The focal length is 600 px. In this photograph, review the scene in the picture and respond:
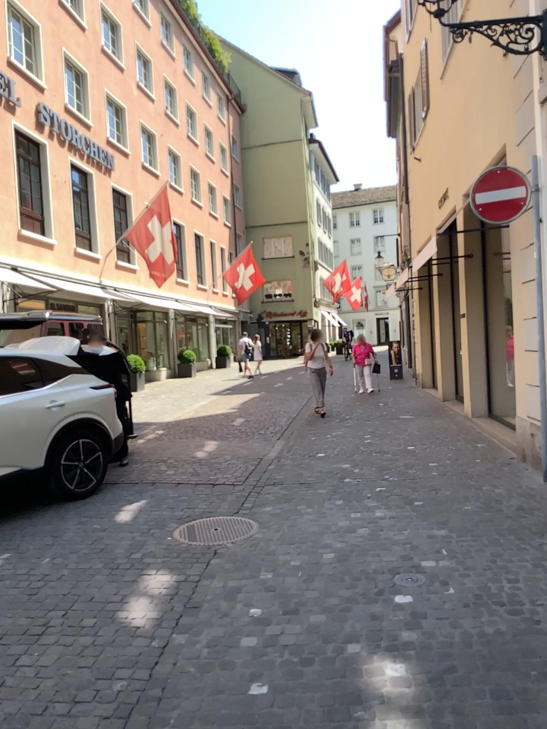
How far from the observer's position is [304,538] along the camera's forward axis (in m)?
4.63

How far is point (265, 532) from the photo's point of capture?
4.82 m

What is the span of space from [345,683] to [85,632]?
1.49m

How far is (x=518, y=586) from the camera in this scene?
3.52 m

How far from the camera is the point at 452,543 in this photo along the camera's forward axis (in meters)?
4.27

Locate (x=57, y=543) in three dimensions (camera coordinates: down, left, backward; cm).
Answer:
(143, 172, -476)

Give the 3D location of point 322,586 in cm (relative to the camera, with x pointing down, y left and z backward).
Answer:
(139, -29, -374)

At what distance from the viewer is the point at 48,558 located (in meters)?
4.47

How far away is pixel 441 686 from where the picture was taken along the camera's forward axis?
2.61 meters

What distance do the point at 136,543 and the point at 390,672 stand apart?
251 cm

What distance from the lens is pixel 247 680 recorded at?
2.77 metres

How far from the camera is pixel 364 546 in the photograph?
435cm

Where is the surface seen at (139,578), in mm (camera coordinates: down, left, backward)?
(1444, 904, -4031)

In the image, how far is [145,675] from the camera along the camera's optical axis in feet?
9.44
